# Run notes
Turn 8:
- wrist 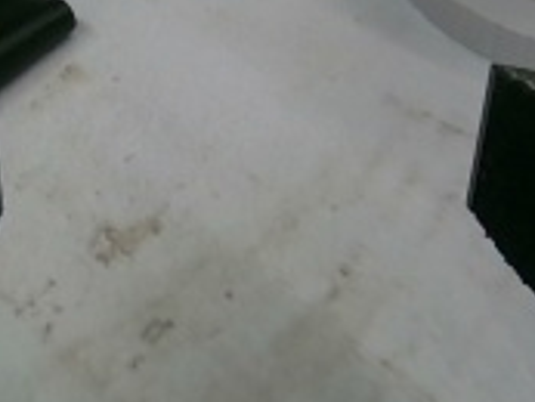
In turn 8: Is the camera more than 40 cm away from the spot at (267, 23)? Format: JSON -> {"answer": false}
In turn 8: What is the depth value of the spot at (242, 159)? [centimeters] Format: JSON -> {"answer_cm": 20.3}
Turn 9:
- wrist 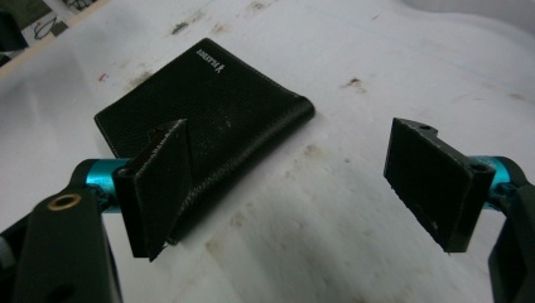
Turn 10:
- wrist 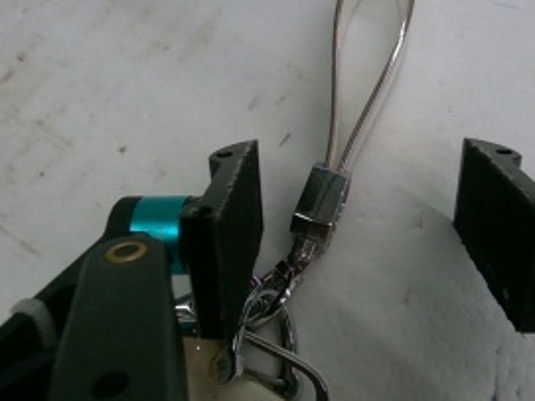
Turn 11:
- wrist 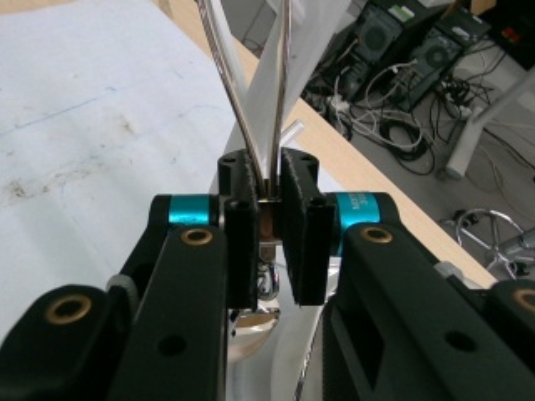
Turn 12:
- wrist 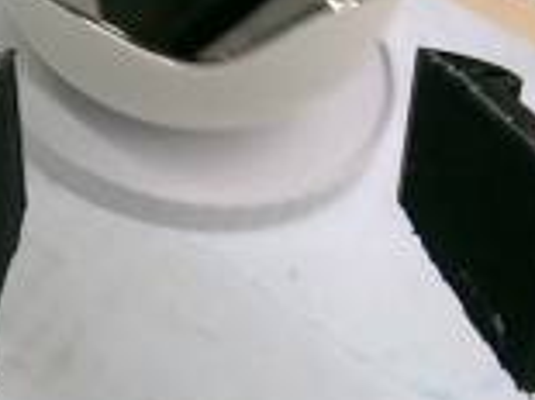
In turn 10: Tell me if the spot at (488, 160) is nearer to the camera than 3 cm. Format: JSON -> {"answer": false}
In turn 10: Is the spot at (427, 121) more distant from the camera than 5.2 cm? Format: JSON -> {"answer": true}
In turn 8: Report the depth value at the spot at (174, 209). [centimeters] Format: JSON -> {"answer_cm": 19.6}
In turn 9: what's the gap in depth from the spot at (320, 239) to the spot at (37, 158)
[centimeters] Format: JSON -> {"answer_cm": 8.4}
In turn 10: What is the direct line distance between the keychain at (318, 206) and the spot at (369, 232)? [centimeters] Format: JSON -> {"answer_cm": 1.8}
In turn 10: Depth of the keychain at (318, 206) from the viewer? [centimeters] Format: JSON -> {"answer_cm": 9.1}
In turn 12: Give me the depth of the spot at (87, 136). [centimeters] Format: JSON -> {"answer_cm": 24.7}
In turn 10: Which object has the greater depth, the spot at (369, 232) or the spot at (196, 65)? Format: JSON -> {"answer": "spot at (196, 65)"}
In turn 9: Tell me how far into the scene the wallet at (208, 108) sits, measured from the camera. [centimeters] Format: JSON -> {"answer_cm": 15.9}
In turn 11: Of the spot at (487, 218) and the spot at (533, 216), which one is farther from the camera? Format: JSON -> {"answer": "spot at (533, 216)"}
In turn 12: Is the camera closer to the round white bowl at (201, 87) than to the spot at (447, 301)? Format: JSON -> {"answer": true}
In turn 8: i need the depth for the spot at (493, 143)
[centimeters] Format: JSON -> {"answer_cm": 10.7}
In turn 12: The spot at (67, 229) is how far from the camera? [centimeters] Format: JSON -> {"answer_cm": 23.9}
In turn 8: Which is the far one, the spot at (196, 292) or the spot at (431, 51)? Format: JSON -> {"answer": "spot at (431, 51)"}
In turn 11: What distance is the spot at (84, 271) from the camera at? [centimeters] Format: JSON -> {"answer_cm": 22.7}
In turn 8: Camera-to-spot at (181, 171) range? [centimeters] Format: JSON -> {"answer_cm": 20.3}
